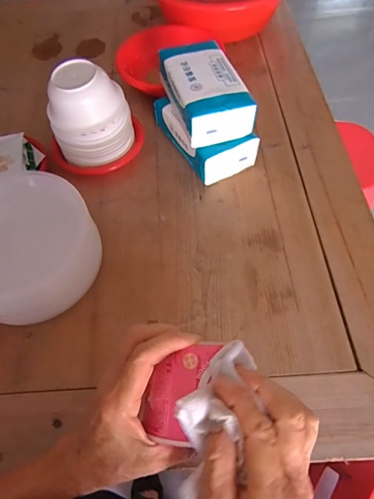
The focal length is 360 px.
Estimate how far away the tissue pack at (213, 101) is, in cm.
52.0
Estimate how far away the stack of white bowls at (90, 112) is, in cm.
52.8
